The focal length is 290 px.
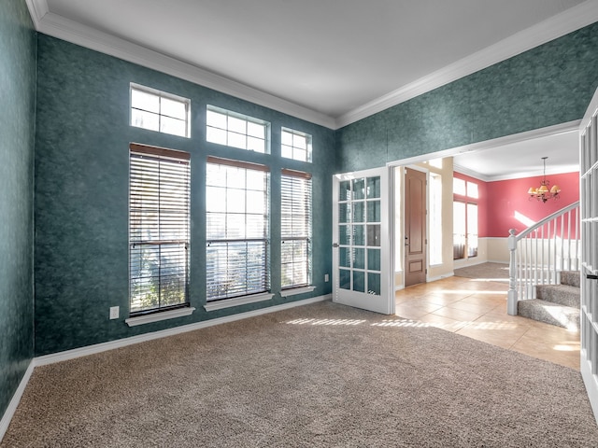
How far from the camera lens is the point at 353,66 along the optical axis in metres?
3.26

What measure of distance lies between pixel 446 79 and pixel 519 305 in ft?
10.2

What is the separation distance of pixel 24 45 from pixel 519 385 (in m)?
4.50

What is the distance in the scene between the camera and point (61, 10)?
8.08 feet

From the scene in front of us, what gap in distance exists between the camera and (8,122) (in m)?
1.84

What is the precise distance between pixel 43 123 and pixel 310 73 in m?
2.70

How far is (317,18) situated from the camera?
2.51 metres

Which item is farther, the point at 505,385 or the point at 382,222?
the point at 382,222

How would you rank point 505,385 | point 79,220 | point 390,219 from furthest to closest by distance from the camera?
point 390,219, point 79,220, point 505,385

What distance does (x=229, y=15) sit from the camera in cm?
247

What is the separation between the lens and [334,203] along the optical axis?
462 cm

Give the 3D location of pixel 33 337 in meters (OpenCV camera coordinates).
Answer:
(-2.26, 0.97, 2.43)

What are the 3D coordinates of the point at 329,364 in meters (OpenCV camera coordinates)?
(0.26, 1.22, 2.49)

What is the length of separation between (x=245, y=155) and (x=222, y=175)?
43 centimetres

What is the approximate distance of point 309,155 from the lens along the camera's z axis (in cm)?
463

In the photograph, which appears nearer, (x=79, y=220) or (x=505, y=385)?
(x=505, y=385)

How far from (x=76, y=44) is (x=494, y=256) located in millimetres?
11345

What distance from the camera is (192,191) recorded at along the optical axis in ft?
10.9

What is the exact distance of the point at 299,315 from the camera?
3.87 meters

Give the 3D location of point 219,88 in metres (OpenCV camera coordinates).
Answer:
(-0.99, -1.69, 3.54)

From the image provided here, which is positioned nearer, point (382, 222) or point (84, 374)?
point (84, 374)

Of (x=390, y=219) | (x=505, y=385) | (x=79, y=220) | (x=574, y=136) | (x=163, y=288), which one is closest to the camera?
(x=505, y=385)

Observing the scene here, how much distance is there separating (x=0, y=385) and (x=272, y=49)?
11.0 feet
